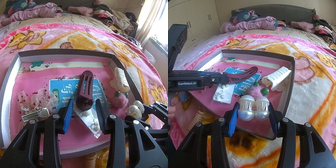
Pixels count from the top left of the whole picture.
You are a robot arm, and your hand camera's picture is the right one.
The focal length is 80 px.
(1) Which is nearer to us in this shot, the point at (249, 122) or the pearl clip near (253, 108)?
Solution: The pearl clip near (253, 108) is closer.
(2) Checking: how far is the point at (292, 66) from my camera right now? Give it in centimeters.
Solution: About 19.3 cm from the camera.
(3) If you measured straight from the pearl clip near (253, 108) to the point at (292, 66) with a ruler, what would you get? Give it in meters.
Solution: About 0.163 m, straight-line.
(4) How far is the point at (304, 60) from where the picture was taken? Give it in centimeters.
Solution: Looks like 25.7 cm.
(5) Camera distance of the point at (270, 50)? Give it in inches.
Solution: That's 13.4 in.
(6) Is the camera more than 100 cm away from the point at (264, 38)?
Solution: no
